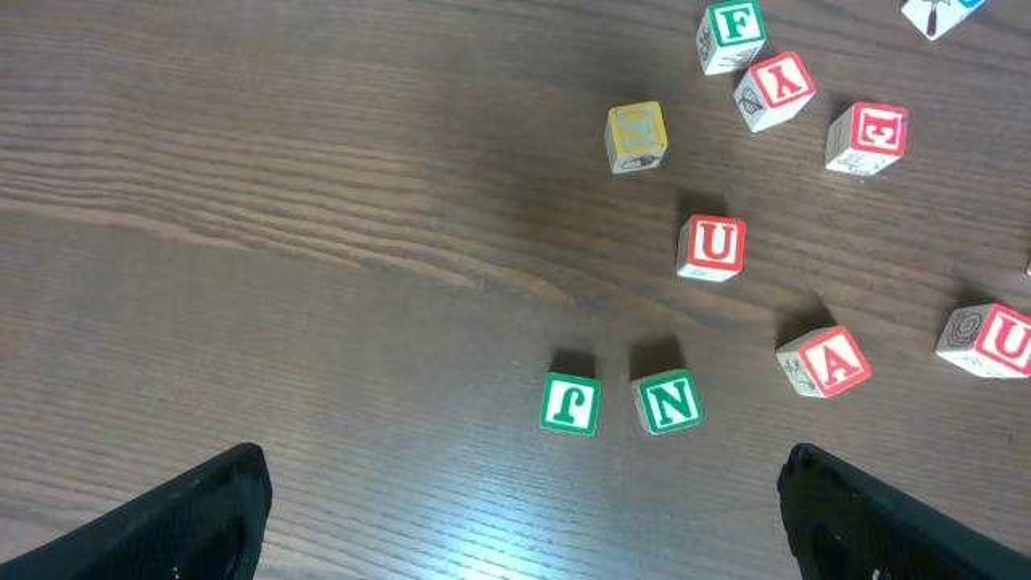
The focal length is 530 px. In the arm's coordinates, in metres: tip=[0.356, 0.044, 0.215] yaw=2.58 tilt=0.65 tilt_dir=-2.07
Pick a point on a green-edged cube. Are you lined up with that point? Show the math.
Green-edged cube: at (571, 403)
Where the gripper would land if lowered straight down: (535, 418)
Offset right in the picture ≈ 0.020 m
Offset up in the picture ≈ 0.009 m
Picture right, in the arm's axes = (cos(yaw), sin(yaw)) = (cos(2.58), sin(2.58)) = (-0.846, 0.533)
Picture up, in the arm's axes = (-sin(yaw), cos(yaw)) = (-0.533, -0.846)
Move = offset right * picture right + offset up * picture up = 0.020 * (-0.846, 0.533) + 0.009 * (-0.533, -0.846) = (-0.022, 0.003) m
New position = tip + move = (0.356, 0.044) + (-0.022, 0.003) = (0.334, 0.047) m
Length of the move = sqrt((-0.022)^2 + 0.003^2) = 0.022 m
Lined up (within 0.02 m)? 0.022 >= 0.02, so no
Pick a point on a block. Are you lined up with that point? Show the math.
Block: at (732, 29)
Where the gripper would land if lowered straight down: (535, 418)
Offset right in the picture ≈ 0.122 m
Offset up in the picture ≈ 0.234 m
Picture right, in the arm's axes = (cos(yaw), sin(yaw)) = (cos(2.58), sin(2.58)) = (-0.846, 0.533)
Picture up, in the arm's axes = (-sin(yaw), cos(yaw)) = (-0.533, -0.846)
Move = offset right * picture right + offset up * picture up = 0.122 * (-0.846, 0.533) + 0.234 * (-0.533, -0.846) = (-0.228, -0.133) m
New position = tip + move = (0.356, 0.044) + (-0.228, -0.133) = (0.128, -0.089) m
Length of the move = sqrt((-0.228)^2 + (-0.133)^2) = 0.264 m
Lined up (within 0.02 m)? 0.264 >= 0.02, so no
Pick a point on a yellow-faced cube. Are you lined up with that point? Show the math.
Yellow-faced cube: at (635, 129)
Where the gripper would land if lowered straight down: (535, 418)
Offset right in the picture ≈ 0.060 m
Offset up in the picture ≈ 0.169 m
Picture right, in the arm's axes = (cos(yaw), sin(yaw)) = (cos(2.58), sin(2.58)) = (-0.846, 0.533)
Picture up, in the arm's axes = (-sin(yaw), cos(yaw)) = (-0.533, -0.846)
Move = offset right * picture right + offset up * picture up = 0.060 * (-0.846, 0.533) + 0.169 * (-0.533, -0.846) = (-0.141, -0.111) m
New position = tip + move = (0.356, 0.044) + (-0.141, -0.111) = (0.215, -0.067) m
Length of the move = sqrt((-0.141)^2 + (-0.111)^2) = 0.179 m
Lined up (within 0.02 m)? 0.179 >= 0.02, so no
